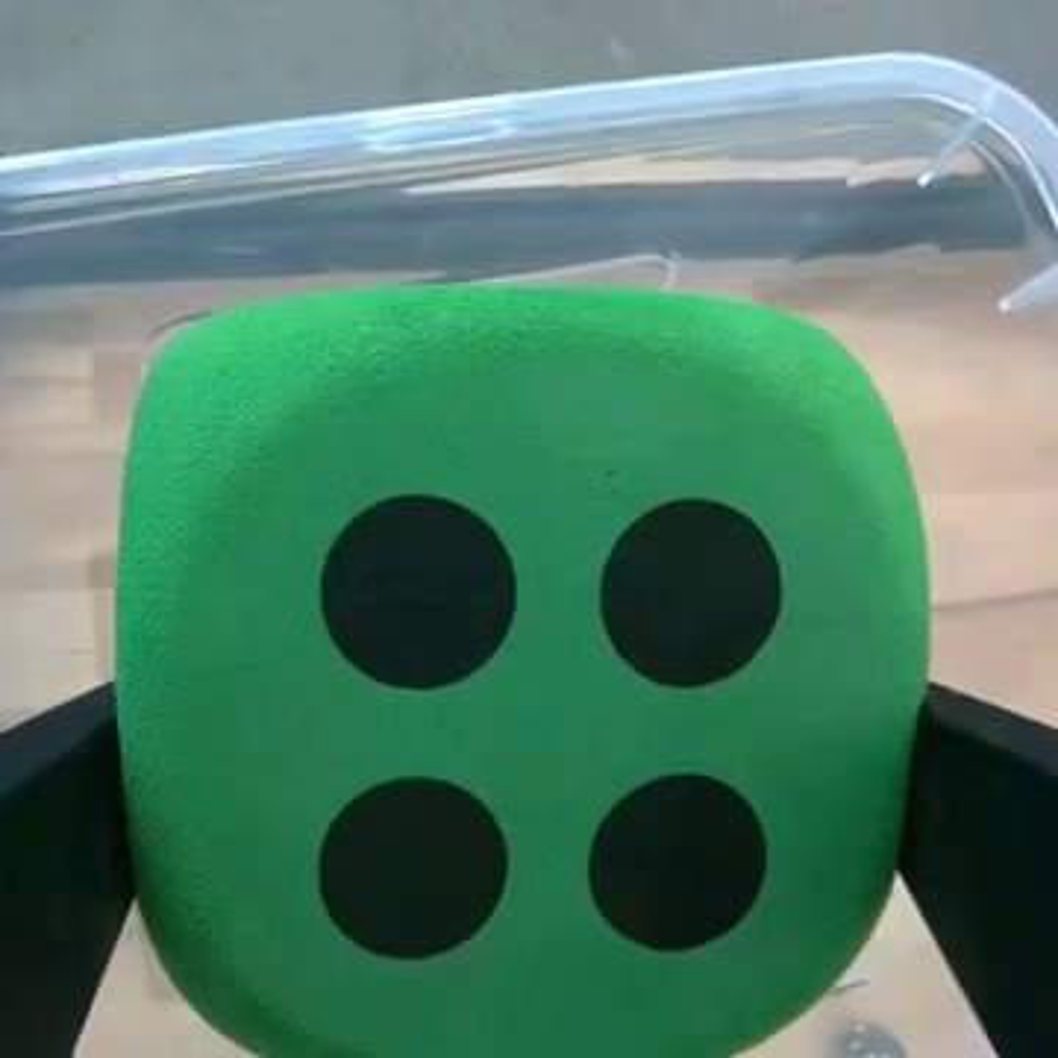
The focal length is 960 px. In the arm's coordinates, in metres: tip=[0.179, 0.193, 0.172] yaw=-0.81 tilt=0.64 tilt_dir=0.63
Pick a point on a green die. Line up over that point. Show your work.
Green die: at (518, 662)
Going straight down, the gripper lands at: (519, 702)
Offset right in the image: about -0.006 m
Offset up in the image: about 0.000 m
Image right, in the arm's axes = (cos(yaw), sin(yaw)) = (cos(-0.81), sin(-0.81)) = (0.689, -0.724)
Image up, in the arm's axes = (-sin(yaw), cos(yaw)) = (0.724, 0.689)
Move = offset right * image right + offset up * image up = -0.006 * (0.689, -0.724) + 0.000 * (0.724, 0.689) = (-0.004, 0.004) m
Goal = tip + move = (0.179, 0.193) + (-0.004, 0.004) = (0.175, 0.197) m
Length of the move = sqrt((-0.004)^2 + 0.004^2) = 0.006 m
Lined up before moving (within 0.02 m)? 0.006 < 0.02, so yes
